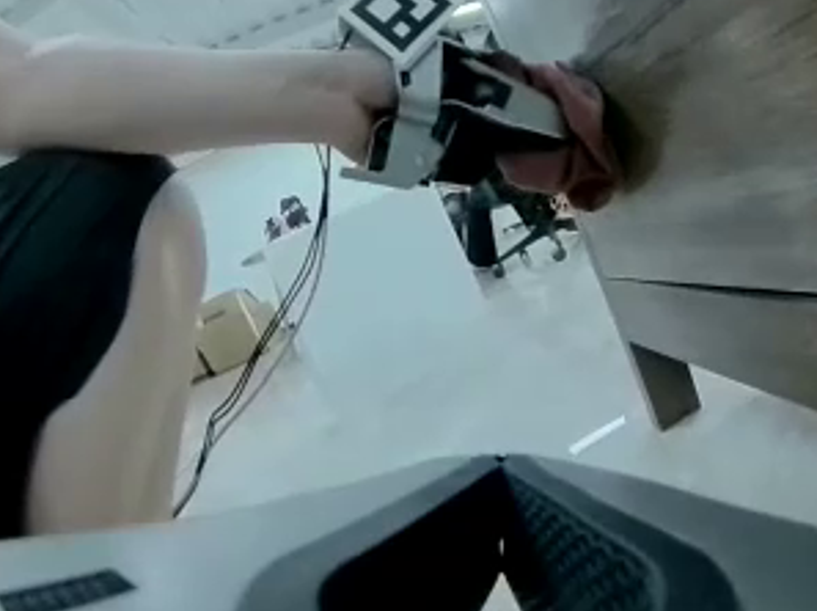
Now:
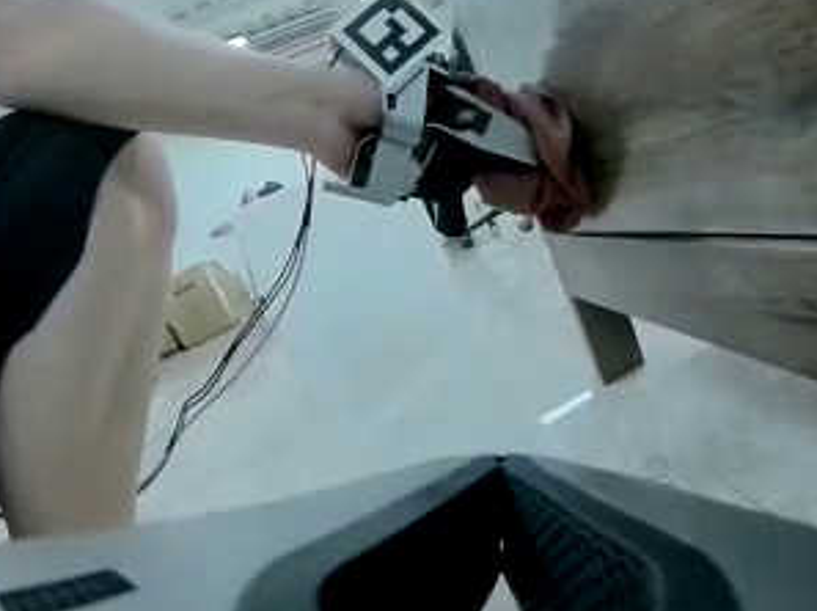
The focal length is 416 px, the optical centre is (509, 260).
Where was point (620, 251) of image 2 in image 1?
[698, 304]
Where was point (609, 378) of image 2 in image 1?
[665, 422]
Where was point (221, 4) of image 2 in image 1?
[251, 36]
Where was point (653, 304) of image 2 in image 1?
[725, 356]
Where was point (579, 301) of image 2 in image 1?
[638, 347]
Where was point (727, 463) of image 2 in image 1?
[797, 515]
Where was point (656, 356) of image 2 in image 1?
[711, 398]
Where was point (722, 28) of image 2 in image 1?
out of view
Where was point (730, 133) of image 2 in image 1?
out of view
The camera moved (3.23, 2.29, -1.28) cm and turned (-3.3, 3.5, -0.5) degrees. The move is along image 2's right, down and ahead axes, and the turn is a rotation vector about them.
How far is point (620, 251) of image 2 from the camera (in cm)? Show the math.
Same point in image 1: (698, 304)
Lens distortion: too large to triangulate
Depth ≈ 33.8 cm
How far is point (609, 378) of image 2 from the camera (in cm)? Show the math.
Same point in image 1: (665, 422)
Lens distortion: too large to triangulate
Depth ≈ 50.1 cm
